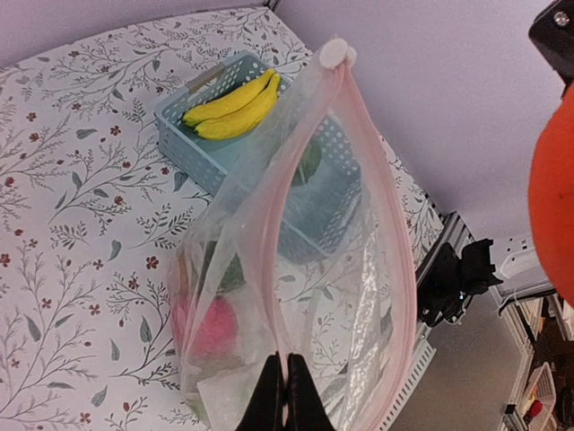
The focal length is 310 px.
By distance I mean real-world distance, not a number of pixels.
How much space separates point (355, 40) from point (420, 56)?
0.161 metres

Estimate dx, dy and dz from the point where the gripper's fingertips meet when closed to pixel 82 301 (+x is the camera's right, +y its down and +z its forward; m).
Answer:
(-0.236, 0.053, 0.201)

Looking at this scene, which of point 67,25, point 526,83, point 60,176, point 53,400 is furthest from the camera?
point 526,83

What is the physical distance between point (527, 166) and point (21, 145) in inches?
36.02

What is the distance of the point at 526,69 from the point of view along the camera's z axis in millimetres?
418

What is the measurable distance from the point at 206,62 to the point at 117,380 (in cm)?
52.4

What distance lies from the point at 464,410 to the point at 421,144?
60.9 cm

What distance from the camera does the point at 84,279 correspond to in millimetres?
304

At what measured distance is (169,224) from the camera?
37.8cm

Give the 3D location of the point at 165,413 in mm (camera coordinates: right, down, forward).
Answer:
(-139, 236, 286)

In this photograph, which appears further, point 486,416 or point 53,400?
point 486,416

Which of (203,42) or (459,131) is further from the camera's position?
(459,131)

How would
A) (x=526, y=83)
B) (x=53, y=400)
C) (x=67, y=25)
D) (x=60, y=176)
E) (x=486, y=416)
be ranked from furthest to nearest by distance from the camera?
(x=486, y=416), (x=526, y=83), (x=67, y=25), (x=60, y=176), (x=53, y=400)

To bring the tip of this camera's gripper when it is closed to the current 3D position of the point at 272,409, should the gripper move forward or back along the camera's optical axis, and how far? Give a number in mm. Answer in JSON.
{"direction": "back", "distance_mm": 30}

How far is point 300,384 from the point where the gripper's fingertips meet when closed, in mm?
22

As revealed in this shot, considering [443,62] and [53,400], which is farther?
[443,62]

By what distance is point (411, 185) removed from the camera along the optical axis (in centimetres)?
63.4

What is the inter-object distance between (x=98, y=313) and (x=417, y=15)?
750 mm

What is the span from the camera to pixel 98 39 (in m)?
0.423

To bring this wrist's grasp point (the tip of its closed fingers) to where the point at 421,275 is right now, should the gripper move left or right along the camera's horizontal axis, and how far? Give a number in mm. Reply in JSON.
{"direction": "right", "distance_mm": 267}

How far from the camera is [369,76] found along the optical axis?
65.9 centimetres

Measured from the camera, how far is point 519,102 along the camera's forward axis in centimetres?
46.2

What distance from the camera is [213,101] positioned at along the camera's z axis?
46.6 centimetres

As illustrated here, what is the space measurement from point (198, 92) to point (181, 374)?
366mm

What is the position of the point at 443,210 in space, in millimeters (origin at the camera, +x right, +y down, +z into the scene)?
(406, -2, 709)

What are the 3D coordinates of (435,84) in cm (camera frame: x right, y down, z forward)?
(32.5, -27.2, 56.5)

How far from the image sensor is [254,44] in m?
0.585
